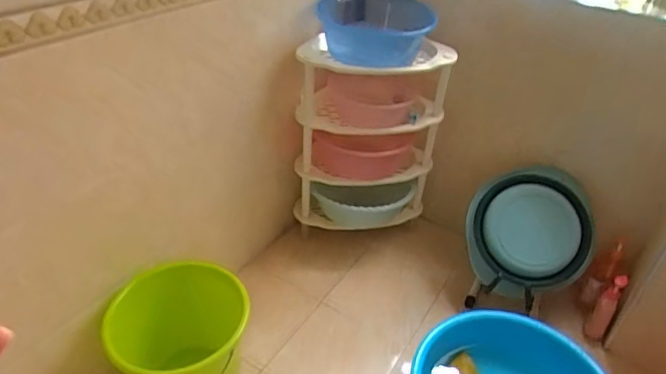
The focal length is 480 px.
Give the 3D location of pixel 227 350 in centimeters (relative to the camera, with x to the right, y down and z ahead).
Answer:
(-23.5, 36.6, 108.4)

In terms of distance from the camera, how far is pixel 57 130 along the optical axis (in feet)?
3.03

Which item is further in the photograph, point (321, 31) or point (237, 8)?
point (321, 31)

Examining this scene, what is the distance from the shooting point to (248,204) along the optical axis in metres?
1.67

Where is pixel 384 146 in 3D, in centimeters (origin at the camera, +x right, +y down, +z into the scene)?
(16.2, -12.6, 152.7)

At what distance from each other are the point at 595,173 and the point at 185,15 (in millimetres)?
1583

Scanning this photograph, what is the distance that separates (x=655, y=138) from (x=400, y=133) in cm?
85.9

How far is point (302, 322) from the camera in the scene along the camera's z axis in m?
1.49

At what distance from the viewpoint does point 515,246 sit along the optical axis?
4.803ft

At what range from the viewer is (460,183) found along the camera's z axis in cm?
194.2

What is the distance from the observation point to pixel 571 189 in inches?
56.47

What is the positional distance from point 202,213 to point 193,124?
1.049 feet

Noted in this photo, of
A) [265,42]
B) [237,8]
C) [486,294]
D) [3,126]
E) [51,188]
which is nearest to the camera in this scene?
[3,126]

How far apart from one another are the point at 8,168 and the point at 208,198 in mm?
617

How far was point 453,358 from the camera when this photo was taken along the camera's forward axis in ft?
4.47

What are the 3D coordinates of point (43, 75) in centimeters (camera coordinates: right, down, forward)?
(-50.4, -19.5, 85.2)

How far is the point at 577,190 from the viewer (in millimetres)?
1426

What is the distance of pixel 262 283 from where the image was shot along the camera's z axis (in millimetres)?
1570

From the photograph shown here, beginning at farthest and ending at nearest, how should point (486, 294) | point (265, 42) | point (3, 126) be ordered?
point (486, 294), point (265, 42), point (3, 126)

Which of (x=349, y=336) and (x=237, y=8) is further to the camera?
(x=349, y=336)

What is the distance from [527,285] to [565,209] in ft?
0.83

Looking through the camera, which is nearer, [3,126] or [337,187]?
[3,126]

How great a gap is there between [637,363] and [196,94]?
1.41 metres
